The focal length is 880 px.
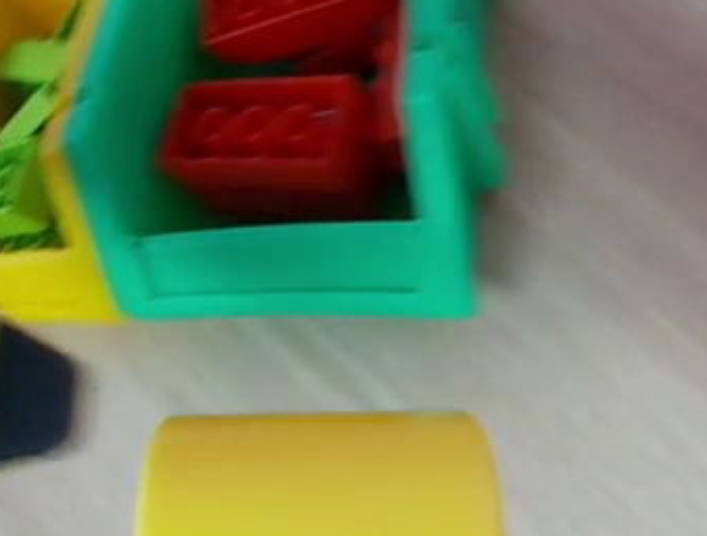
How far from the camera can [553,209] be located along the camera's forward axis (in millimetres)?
278

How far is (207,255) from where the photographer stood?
268 millimetres

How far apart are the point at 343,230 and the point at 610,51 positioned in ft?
0.403

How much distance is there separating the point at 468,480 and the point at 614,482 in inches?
6.99

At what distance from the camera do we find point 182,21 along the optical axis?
0.307 metres

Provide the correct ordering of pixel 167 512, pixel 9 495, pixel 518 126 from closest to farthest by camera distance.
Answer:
1. pixel 167 512
2. pixel 518 126
3. pixel 9 495

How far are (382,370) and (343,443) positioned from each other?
0.657 feet

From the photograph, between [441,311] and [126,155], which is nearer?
[441,311]

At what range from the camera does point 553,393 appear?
0.835 feet

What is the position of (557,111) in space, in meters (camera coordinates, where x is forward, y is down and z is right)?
(0.291, -0.055, 0.069)

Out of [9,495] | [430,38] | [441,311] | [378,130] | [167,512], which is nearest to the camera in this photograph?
[167,512]

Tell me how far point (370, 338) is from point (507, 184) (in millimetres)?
69

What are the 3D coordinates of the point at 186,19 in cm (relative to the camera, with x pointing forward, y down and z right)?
(31.1, -9.3, -6.0)

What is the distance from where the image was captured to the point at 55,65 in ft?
1.169

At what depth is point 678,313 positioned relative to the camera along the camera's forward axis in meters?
0.249

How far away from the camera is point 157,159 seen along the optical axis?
28.5 cm

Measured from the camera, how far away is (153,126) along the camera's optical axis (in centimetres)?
29.0

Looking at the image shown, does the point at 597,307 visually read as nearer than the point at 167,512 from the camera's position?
No

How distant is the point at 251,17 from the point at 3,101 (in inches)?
6.08

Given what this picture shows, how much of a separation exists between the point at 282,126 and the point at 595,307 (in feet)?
0.359

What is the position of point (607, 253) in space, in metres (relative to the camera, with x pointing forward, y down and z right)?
(0.265, -0.006, 0.079)

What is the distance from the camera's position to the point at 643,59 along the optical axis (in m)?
0.287

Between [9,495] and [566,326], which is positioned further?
[9,495]
